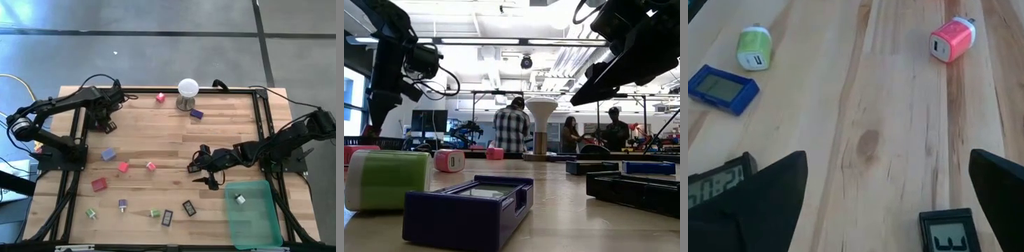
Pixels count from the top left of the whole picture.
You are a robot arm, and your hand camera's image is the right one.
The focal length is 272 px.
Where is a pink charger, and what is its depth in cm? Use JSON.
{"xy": [951, 38], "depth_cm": 25.3}
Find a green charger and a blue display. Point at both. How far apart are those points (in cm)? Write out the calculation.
Green charger: at (753, 48), depth ≈ 26.4 cm
Blue display: at (721, 88), depth ≈ 25.6 cm
Difference across the image ≈ 4.8 cm
Depth difference = 26.4 − 25.6 = 0.8 cm
Straight-line distance = √(difference across the image² + depth difference²) = √(4.8² + 0.8²) = 4.9 cm
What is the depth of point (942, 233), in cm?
17.3
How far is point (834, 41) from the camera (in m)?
0.304
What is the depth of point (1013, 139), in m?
0.221
